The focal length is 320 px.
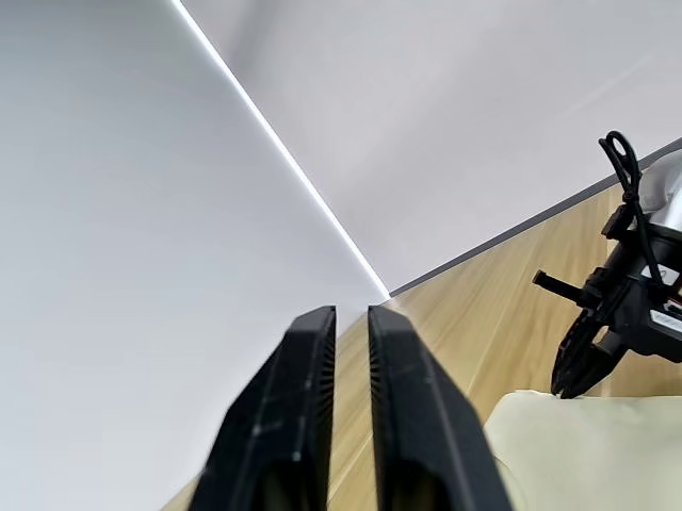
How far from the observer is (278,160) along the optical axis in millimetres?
969

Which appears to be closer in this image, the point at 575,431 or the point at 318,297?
the point at 575,431

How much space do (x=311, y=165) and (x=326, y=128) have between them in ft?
0.397

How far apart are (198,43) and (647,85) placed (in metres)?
1.048

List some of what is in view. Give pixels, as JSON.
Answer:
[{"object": "cloth", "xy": [575, 448]}]

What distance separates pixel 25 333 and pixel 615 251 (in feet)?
2.682

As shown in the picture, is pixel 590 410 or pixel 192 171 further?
pixel 192 171

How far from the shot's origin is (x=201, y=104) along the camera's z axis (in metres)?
0.871

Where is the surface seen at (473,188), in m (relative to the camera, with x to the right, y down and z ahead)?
(0.303, -0.213, 0.765)

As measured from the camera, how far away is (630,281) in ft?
0.713

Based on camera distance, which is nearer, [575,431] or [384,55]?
[575,431]

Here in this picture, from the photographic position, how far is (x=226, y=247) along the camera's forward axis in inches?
31.75

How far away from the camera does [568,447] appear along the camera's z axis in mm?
230

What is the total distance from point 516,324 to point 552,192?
1.362 ft

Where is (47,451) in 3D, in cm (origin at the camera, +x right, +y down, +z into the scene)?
(-49.2, 28.6, 52.3)

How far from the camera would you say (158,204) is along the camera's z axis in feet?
2.430

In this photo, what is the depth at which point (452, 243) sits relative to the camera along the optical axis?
859 mm

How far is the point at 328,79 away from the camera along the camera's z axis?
32.30 inches
